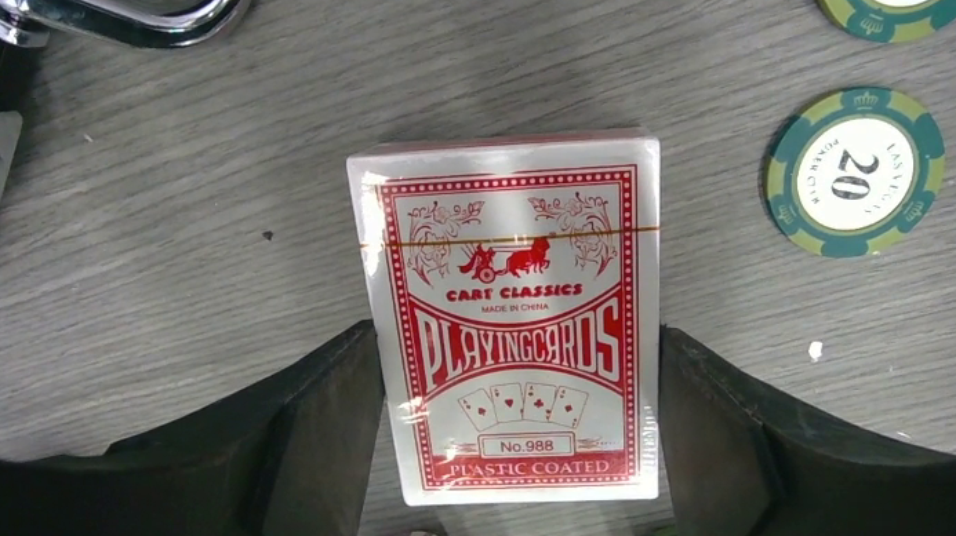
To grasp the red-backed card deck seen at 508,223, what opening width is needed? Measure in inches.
2.4 in
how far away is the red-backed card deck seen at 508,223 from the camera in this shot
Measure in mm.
124 mm
